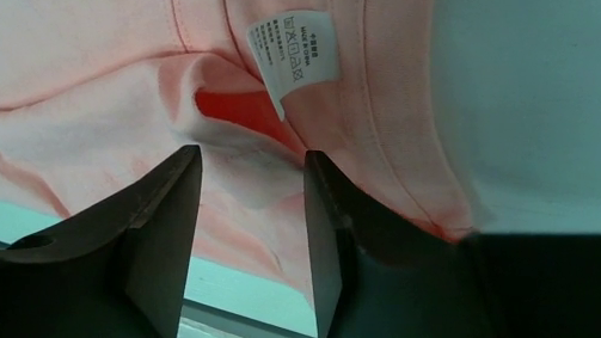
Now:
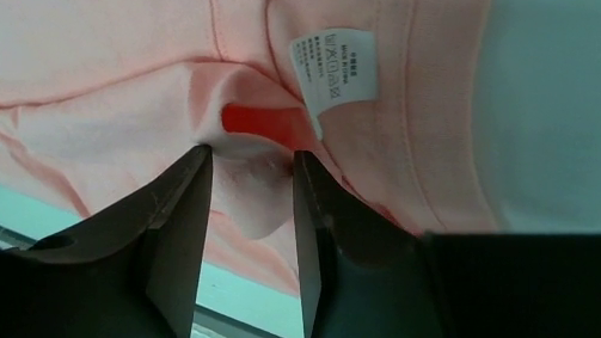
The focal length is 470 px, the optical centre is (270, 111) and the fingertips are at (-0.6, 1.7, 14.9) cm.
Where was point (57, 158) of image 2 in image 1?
[33, 162]
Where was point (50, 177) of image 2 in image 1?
[28, 181]
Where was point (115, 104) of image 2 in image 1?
[83, 104]
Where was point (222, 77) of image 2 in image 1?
[188, 67]
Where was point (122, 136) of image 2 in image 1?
[95, 136]
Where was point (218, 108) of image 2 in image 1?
[190, 98]
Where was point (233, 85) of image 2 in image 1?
[197, 73]
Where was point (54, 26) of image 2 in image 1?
[18, 28]
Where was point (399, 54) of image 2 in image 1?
[356, 32]
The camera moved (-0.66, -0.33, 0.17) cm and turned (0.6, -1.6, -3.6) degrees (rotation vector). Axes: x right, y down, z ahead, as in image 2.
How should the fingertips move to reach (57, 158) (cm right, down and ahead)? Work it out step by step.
Same point in image 1: (33, 162)
Lens distortion: small, but the parallax is too slight for a reliable depth
Estimated depth ≈ 24.9 cm
Right of the camera = (x - centre x) * depth / focal length = (57 - 270) * 24.9 / 470 = -11.3 cm
Down from the camera = (y - centre y) * depth / focal length = (158 - 111) * 24.9 / 470 = 2.5 cm
Offset = (right, down, depth) - fingertips = (-11.3, 2.5, 24.9) - (-0.6, 1.7, 14.9) = (-10.7, 0.8, 10.0) cm
Between the fingers? no
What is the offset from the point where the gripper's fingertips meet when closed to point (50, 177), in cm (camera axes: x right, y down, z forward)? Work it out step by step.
Same point in image 1: (28, 181)
Lens distortion: small
Without the rotation = (28, 181) rotated by (-0.6, 1.6, 3.6) degrees = (40, 170)
Shift in x = 40 - 50 = -10 px
Pixels from centre = 40 - 270 = -230 px
Depth = (focal length * move right - pixels from centre * move ahead) / shift = (470 * (-0.66) - (-230) * 0.17) / (-10) = (-310.2 - (-39.1)) / (-10) = -271.1 / (-10) = 27.1 cm
Right of the camera = (x - centre x) * depth / focal length = (50 - 270) * 27.1 / 470 = -12.7 cm
Down from the camera = (y - centre y) * depth / focal length = (177 - 111) * 27.1 / 470 = 3.8 cm
Offset = (right, down, depth) - fingertips = (-12.7, 3.8, 27.1) - (-0.6, 1.7, 14.9) = (-12.1, 2.1, 12.2) cm
Between the fingers? no
